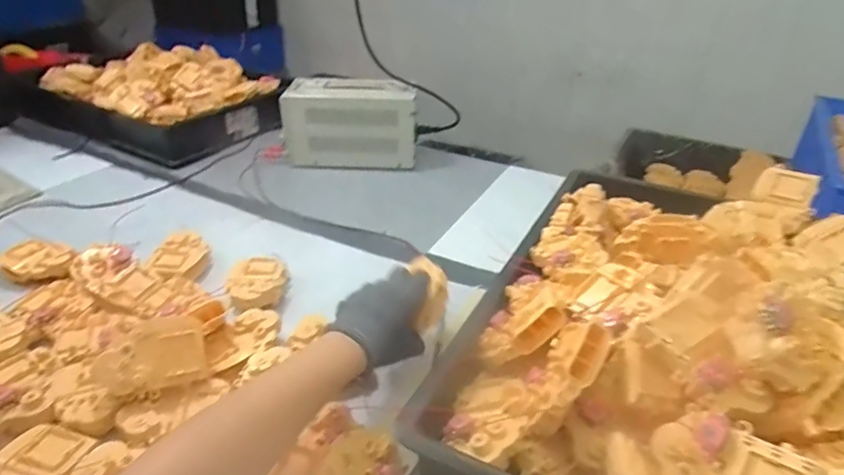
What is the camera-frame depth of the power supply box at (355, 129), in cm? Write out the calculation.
Edge pixels: (281, 121), (415, 125)
Physical size parallel to the image plane ≈ 26.5 cm
Apparent size = √((415 - 281)² + (125 - 121)²) = 134 px
Focal length ≈ 520 px
Depth = focal length · physical size / apparent size = 520 · 26.5 / 134 = 102.8 cm
